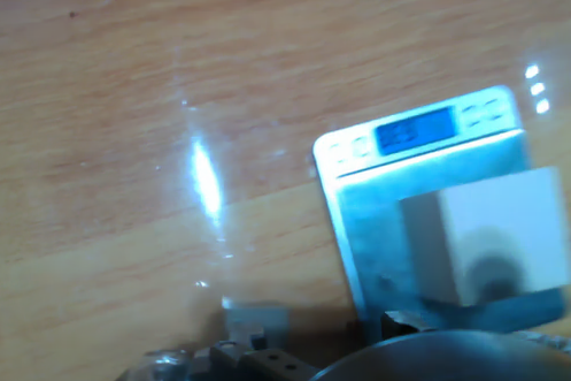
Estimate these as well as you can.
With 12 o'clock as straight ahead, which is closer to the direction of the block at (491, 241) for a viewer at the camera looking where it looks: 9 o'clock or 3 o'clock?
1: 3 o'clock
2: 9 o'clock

1

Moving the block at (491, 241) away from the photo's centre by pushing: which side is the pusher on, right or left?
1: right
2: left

2

